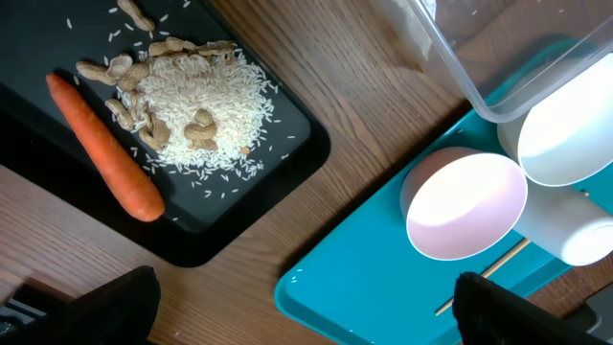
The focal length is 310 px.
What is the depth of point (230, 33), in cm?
23.6
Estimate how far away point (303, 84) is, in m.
0.265
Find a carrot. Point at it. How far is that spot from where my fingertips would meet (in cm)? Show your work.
Where the fingertips would meet: pixel (305, 283), depth ≈ 9.5 cm
Carrot: pixel (103, 145), depth ≈ 24.5 cm
Ahead = object depth - fingertip depth = 24.5 - 9.5 = 15.0 cm
Right of the fingertips ≈ -16.1 cm
Down from the fingertips ≈ -5.6 cm
Total distance = √(ahead² + right² + down²) = √(15.0² + (-16.1)² + (-5.6)²) = 22.7 cm
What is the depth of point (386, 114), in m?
0.289
